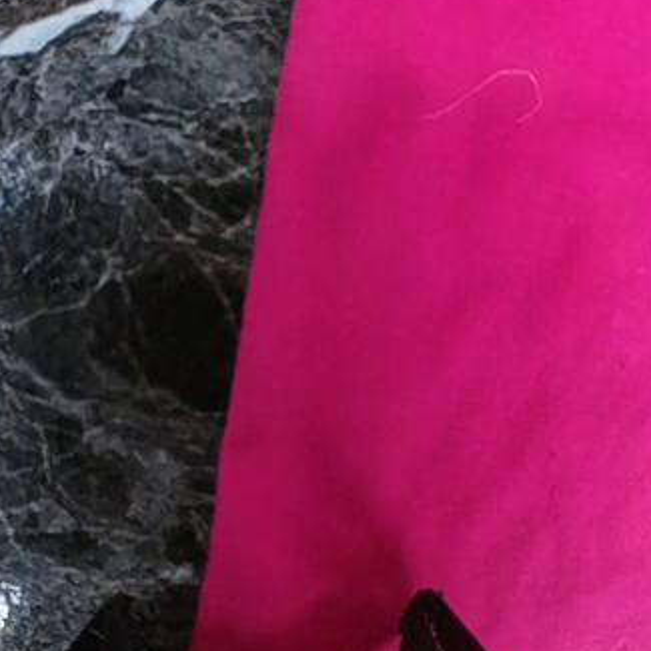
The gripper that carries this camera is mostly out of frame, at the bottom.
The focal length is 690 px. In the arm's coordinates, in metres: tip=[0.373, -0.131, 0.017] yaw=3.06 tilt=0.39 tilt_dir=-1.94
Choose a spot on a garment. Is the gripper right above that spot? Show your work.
Garment: at (577, 361)
Spot straight below the gripper: (269, 616)
Offset right in the image ≈ 0.047 m
Offset up in the image ≈ 0.038 m
Image right, in the arm's axes = (cos(yaw), sin(yaw)) = (cos(3.06), sin(3.06)) = (-0.997, 0.082)
Image up, in the arm's axes = (-sin(yaw), cos(yaw)) = (-0.082, -0.997)
Move = offset right × image right + offset up × image up = 0.047 × (-0.997, 0.082) + 0.038 × (-0.082, -0.997) = (-0.050, -0.034) m
Goal = tip + move = (0.373, -0.131) + (-0.050, -0.034) = (0.323, -0.165) m
Length of the move = √((-0.050)² + (-0.034)²) = 0.060 m
Lined up (within 0.02 m)? 0.060 ≥ 0.02, so no
